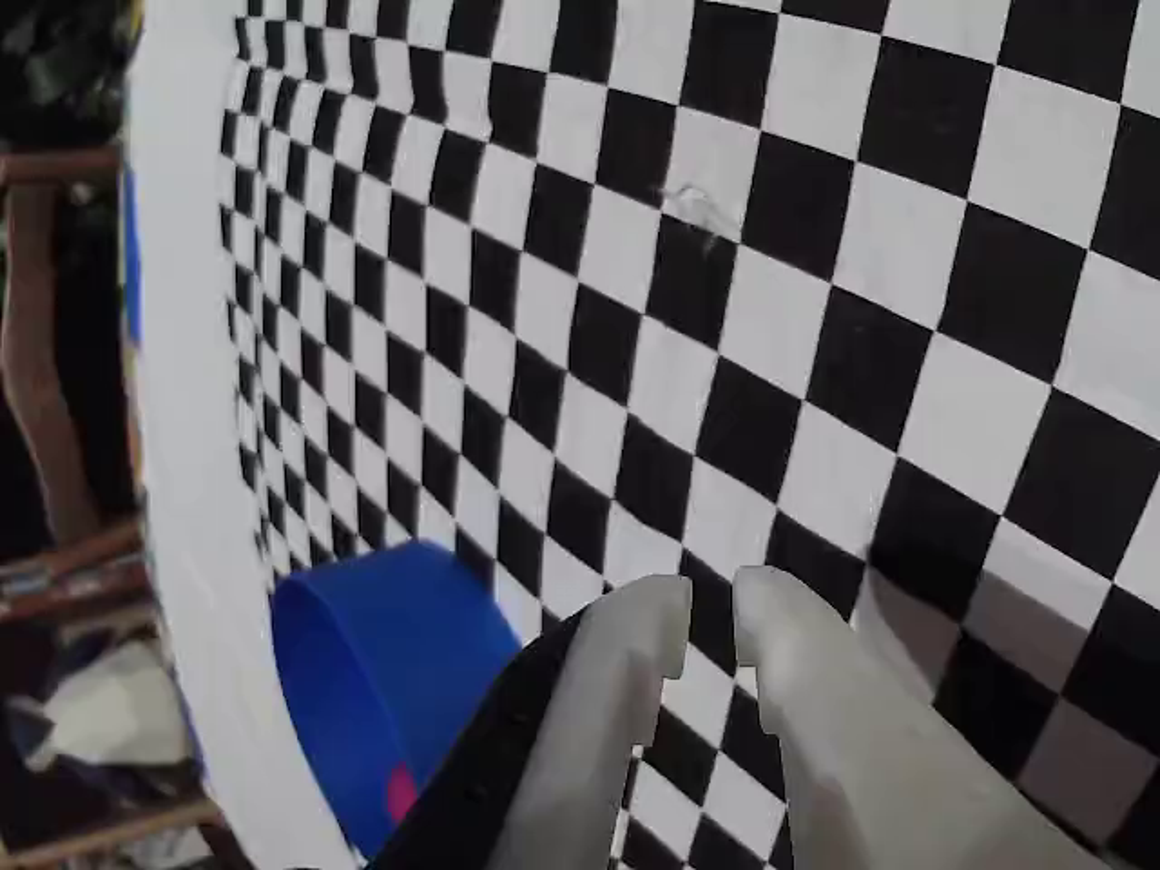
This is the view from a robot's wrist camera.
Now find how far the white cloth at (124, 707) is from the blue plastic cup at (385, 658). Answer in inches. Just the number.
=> 49.1
